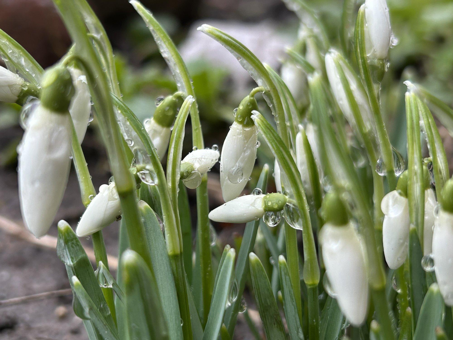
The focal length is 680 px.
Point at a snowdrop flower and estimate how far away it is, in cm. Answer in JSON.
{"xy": [46, 152], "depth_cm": 11.0}
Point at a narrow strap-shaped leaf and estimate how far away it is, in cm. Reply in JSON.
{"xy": [244, 259], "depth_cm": 15.9}
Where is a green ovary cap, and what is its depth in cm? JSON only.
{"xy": [57, 89], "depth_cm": 10.8}
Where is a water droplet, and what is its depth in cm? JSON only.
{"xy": [292, 216], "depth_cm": 14.1}
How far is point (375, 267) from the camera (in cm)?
11.3
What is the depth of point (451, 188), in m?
0.122
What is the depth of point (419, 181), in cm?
13.8
